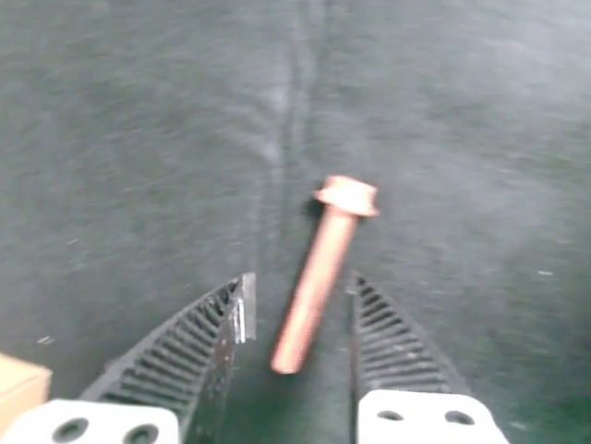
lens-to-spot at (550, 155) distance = 13.5 cm
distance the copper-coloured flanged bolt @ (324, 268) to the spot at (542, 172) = 7.8 cm
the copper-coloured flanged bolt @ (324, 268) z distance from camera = 14.9 cm
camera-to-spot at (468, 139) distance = 13.9 cm
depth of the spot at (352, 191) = 14.5 cm
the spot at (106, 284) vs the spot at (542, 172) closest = The spot at (542, 172)
